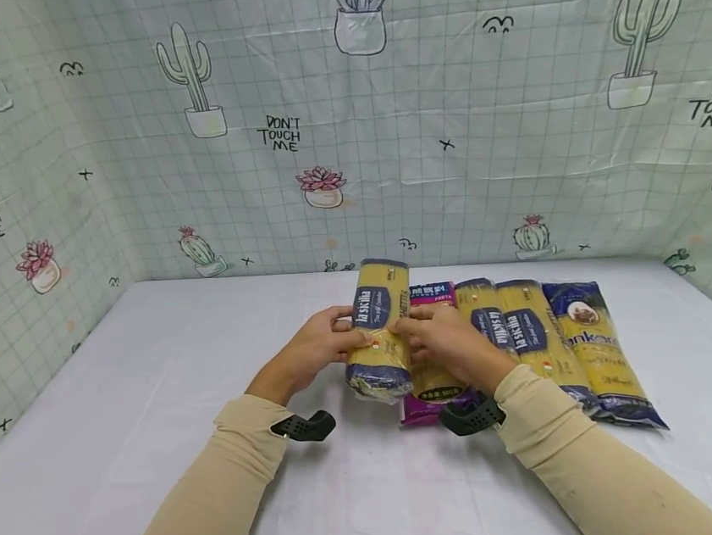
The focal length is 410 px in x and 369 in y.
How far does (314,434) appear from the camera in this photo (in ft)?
1.40

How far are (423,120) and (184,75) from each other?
14.02 inches

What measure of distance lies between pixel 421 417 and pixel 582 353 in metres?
0.23

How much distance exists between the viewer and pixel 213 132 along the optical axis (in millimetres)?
634

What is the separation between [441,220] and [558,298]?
23.0cm

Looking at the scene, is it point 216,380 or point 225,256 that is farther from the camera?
point 225,256

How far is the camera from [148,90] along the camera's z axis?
1.950 feet

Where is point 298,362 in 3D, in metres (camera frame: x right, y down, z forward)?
(-0.063, 0.116, 0.447)

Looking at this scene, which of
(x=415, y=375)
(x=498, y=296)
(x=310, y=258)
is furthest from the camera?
(x=310, y=258)

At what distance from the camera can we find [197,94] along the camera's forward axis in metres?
0.60

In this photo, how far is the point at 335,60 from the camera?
58.0 cm

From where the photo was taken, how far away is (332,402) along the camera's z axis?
1.739ft

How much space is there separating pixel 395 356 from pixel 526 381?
135 millimetres

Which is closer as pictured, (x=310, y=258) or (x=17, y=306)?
(x=17, y=306)

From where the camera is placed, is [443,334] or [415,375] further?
[415,375]

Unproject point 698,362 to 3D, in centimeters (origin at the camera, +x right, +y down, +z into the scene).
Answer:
(46.9, 14.6, 60.7)

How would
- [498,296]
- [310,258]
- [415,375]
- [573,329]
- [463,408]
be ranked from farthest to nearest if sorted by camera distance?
[310,258], [498,296], [573,329], [415,375], [463,408]

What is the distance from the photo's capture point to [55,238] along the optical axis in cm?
57.2

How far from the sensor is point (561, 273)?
791 millimetres

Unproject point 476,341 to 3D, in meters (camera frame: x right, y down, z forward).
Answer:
(0.127, 0.088, 0.450)

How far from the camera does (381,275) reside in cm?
61.8

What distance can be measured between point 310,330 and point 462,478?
9.29 inches

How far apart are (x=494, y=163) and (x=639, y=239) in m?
0.31
